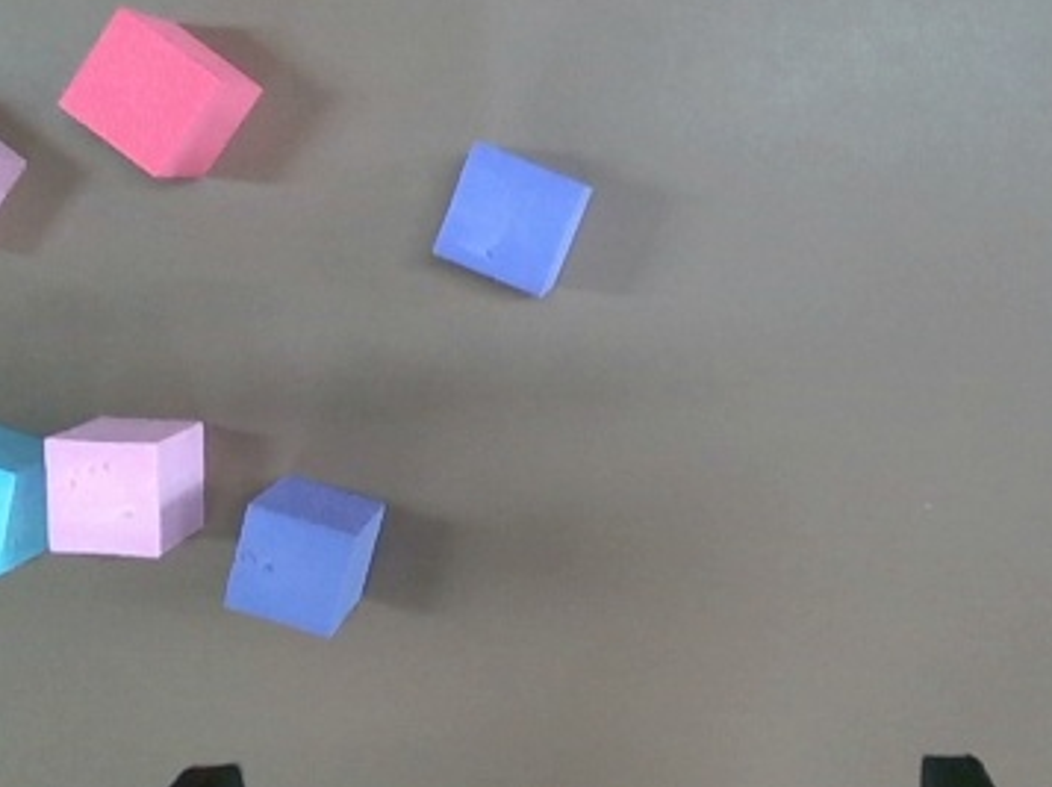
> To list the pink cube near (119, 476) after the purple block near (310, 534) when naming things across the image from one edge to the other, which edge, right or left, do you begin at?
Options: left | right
right
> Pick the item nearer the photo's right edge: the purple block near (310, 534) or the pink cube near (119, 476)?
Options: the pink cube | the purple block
the purple block
